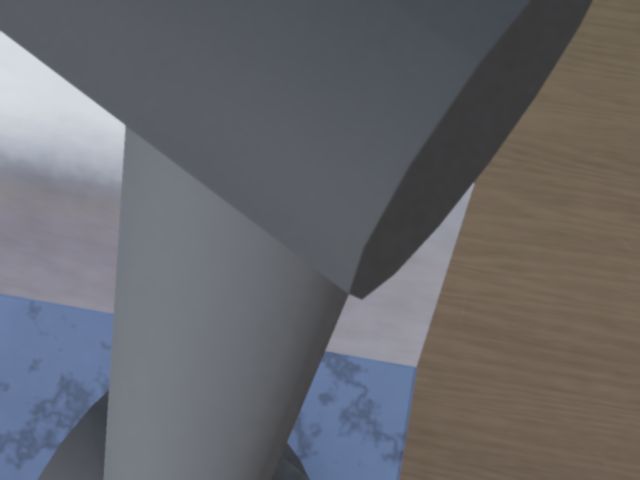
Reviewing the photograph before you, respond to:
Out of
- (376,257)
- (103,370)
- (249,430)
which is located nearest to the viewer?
(376,257)

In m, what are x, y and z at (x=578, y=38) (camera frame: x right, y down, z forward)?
(0.334, -0.261, 1.428)

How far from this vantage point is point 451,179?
24.5 centimetres

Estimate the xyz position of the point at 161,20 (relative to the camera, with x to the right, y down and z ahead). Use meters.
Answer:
(-0.030, -0.041, 0.208)

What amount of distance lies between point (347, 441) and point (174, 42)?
1.639ft

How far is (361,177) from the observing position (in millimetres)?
200

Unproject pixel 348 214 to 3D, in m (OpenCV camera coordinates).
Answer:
(0.005, -0.005, 0.205)

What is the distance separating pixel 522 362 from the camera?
1305mm

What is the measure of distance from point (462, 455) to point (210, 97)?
1.115 m

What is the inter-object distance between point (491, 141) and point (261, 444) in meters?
0.169

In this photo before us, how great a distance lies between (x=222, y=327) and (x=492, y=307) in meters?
1.051

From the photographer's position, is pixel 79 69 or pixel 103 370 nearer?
pixel 79 69

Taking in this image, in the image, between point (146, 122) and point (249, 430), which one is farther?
point (249, 430)

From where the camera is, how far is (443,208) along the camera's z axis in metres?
0.263

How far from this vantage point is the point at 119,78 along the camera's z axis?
22.3 cm

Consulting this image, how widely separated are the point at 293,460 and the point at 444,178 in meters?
0.433

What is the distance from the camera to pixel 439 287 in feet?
2.569

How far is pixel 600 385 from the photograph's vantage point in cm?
129.4

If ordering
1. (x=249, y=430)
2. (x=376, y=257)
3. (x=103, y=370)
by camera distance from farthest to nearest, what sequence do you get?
(x=103, y=370), (x=249, y=430), (x=376, y=257)

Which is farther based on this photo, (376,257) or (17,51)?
(17,51)

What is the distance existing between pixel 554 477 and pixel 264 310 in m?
1.042

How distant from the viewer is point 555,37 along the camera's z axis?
24.3 cm

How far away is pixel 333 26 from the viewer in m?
0.196
